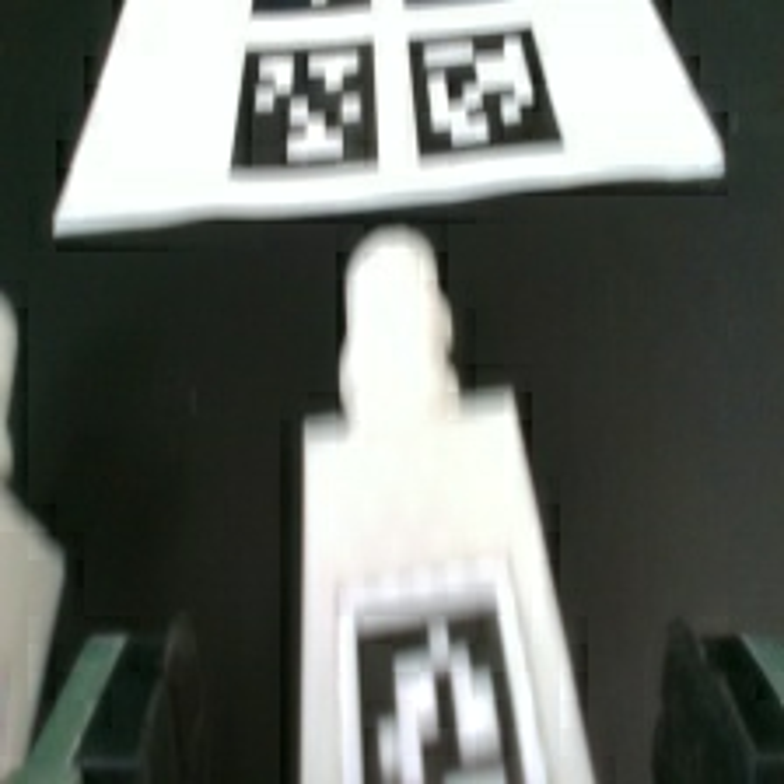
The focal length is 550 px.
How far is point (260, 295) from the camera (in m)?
0.156
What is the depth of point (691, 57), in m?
0.203
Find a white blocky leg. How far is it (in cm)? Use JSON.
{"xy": [421, 530], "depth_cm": 8.3}
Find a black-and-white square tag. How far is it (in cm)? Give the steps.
Location: (299, 106)
Endpoints: (239, 106), (372, 106)
Size in pixels = 372 − 239 = 133 px
Actual size ≈ 4.7 cm
Depth = focal length × actual size ÷ size in pixels = 550 × 4.7 ÷ 133 = 19.4 cm
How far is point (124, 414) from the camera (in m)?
0.139
